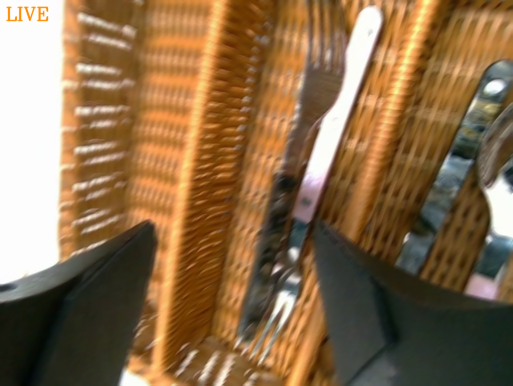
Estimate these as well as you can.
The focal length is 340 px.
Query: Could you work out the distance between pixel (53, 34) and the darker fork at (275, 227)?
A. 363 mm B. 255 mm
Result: B.
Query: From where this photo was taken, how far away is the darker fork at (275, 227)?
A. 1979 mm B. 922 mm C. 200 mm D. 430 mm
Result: C.
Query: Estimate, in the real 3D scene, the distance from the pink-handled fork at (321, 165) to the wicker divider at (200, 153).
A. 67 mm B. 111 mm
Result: A.
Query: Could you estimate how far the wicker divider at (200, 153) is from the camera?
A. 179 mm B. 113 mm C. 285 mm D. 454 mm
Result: A.
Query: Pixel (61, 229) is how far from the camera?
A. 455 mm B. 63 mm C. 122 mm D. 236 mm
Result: D.
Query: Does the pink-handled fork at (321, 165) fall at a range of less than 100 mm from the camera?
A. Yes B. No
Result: B.
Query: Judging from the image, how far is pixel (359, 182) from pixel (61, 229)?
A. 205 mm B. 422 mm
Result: A.
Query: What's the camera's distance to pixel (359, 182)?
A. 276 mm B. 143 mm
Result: B.
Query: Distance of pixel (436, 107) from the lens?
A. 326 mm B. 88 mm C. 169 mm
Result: C.
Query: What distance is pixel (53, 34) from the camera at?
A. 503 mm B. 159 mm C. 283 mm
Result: C.
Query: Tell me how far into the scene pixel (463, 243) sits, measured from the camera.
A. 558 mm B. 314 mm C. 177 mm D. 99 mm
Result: C.
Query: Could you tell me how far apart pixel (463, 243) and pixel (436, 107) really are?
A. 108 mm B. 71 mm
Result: B.
